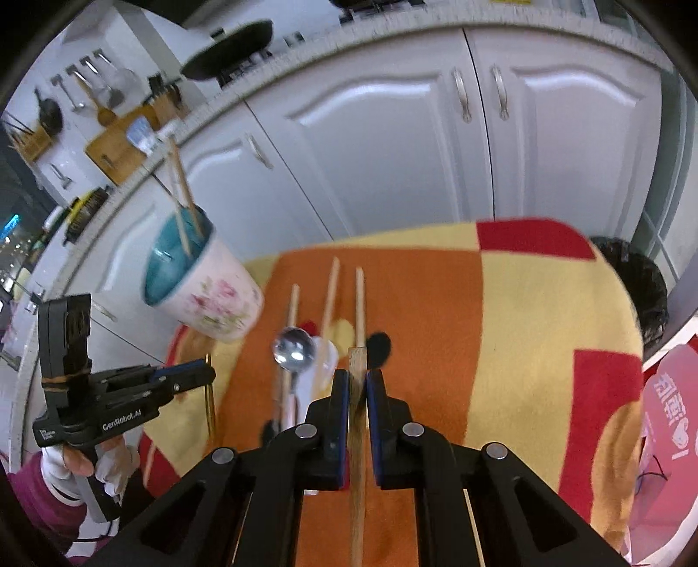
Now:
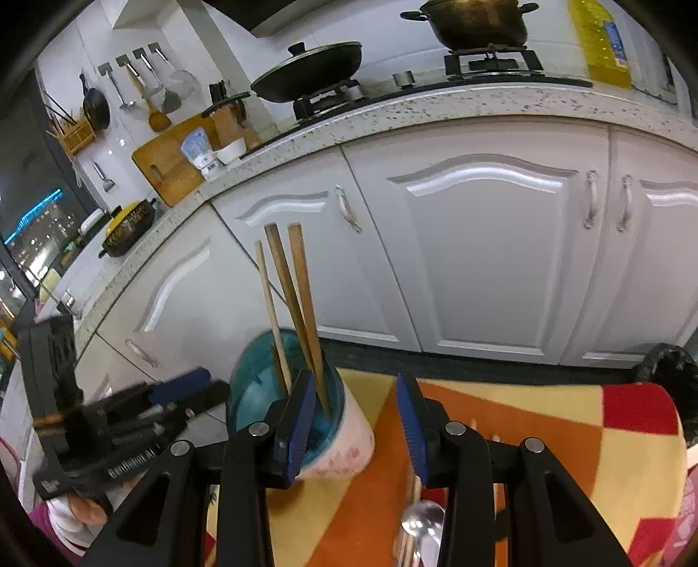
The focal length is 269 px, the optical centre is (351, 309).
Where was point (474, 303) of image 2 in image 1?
[386, 215]
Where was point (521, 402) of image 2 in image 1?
[388, 243]
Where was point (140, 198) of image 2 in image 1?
[95, 187]
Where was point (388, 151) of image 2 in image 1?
[279, 95]
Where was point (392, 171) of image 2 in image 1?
[286, 110]
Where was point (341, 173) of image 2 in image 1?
[248, 122]
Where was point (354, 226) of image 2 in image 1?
[266, 164]
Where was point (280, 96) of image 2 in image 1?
[205, 75]
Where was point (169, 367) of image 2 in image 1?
[127, 321]
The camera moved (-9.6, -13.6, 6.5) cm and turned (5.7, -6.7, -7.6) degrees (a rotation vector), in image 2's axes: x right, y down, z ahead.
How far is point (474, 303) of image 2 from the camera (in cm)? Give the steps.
Same point in image 1: (386, 215)
Lens distortion: too large to triangulate
Depth ≈ 57.2 cm
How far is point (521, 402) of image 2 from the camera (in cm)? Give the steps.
Same point in image 1: (388, 243)
Lens distortion: too large to triangulate
Depth ≈ 23.2 cm
